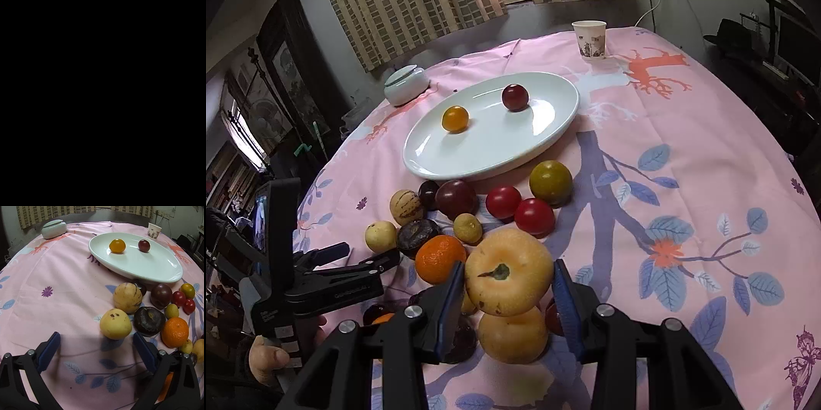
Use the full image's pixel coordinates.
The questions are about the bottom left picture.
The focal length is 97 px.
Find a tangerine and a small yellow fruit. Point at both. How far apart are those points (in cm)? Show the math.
Tangerine: pixel (176, 332), depth ≈ 8.9 cm
Small yellow fruit: pixel (115, 324), depth ≈ 9.6 cm
Difference across the image ≈ 8.4 cm
Depth difference = 9.6 - 8.9 = 0.7 cm
Straight-line distance = √(difference across the image² + depth difference²) = √(8.4² + 0.7²) = 8.4 cm
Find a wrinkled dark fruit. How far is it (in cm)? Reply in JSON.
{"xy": [149, 321], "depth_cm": 10.8}
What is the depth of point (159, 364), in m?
0.054
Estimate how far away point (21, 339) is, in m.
0.115
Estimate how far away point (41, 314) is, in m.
0.139
